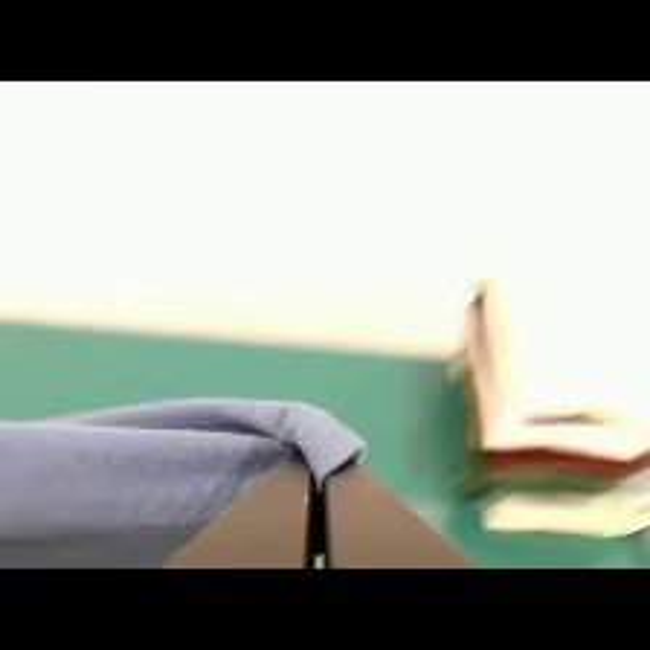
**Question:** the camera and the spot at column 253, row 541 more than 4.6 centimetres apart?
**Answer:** yep

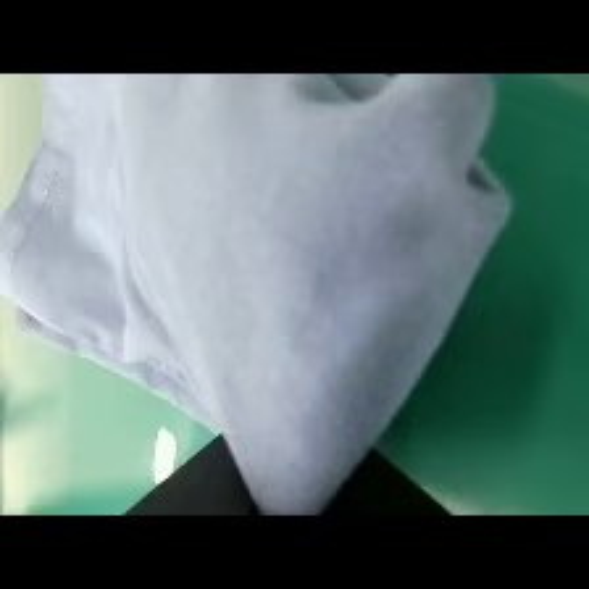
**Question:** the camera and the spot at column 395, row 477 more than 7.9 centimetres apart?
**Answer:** yep

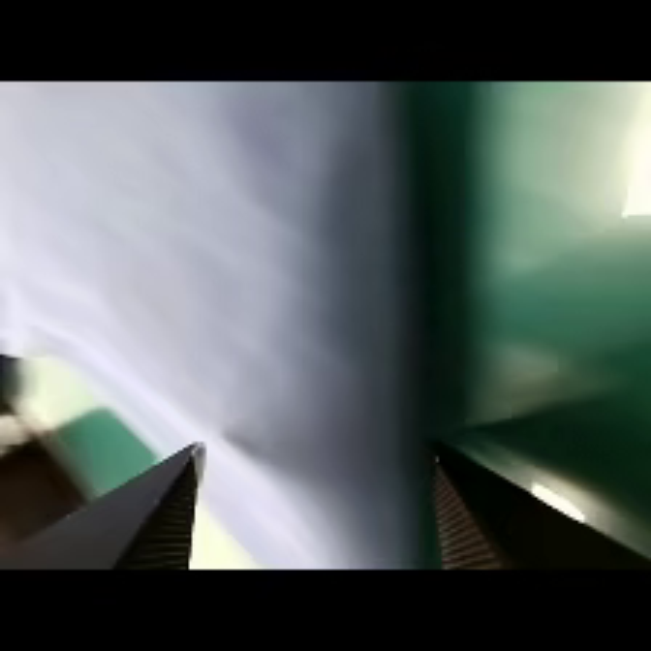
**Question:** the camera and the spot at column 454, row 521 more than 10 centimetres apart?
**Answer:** yep

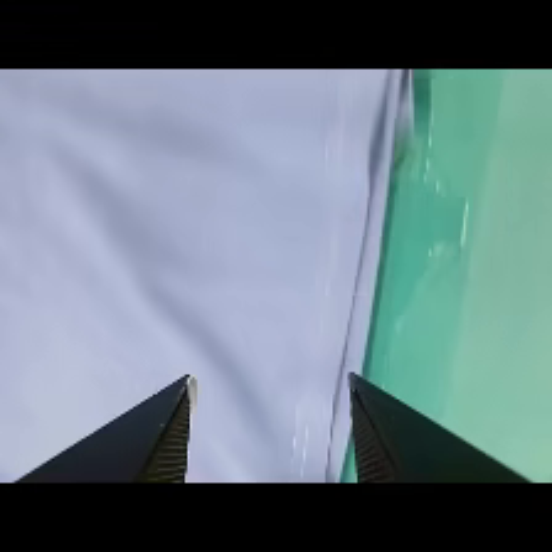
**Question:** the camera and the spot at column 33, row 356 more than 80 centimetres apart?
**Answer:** nope

